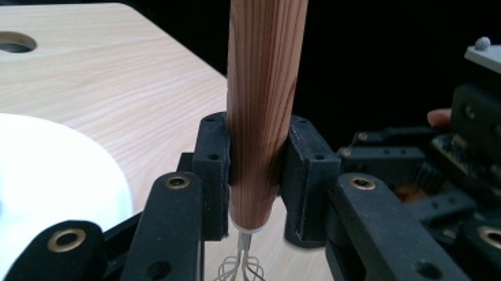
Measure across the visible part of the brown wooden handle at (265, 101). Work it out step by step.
Actual size ≈ 2.0 cm
Edges: (226, 99), (293, 104)
Size in pixels = √((293 − 226)² + (104 − 99)²) = 67 px
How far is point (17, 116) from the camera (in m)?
0.280
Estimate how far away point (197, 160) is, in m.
0.081
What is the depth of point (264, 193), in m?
0.104
